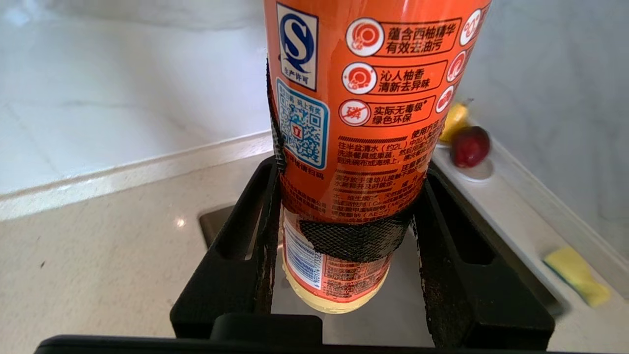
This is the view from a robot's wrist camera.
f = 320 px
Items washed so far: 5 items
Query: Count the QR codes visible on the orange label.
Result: There is one QR code on the label.
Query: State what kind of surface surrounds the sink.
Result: The sink is set in a pale, speckled countertop.
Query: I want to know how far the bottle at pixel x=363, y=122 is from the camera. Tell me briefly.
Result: The camera is 8.0 centimeters from the bottle at pixel x=363, y=122.
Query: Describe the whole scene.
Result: A black gripper holds an orange bottle with Chinese text on its label above a sink set in a pale speckled countertop. On the right are a dark red round item, something yellow beside it, and a yellow and greenish sponge-like item. The wall behind is pale with marble-like veining.
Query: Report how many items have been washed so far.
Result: 5 items
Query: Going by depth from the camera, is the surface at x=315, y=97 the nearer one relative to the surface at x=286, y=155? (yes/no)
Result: Yes
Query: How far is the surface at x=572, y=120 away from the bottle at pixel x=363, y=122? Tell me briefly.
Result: Around 64.2 centimeters.
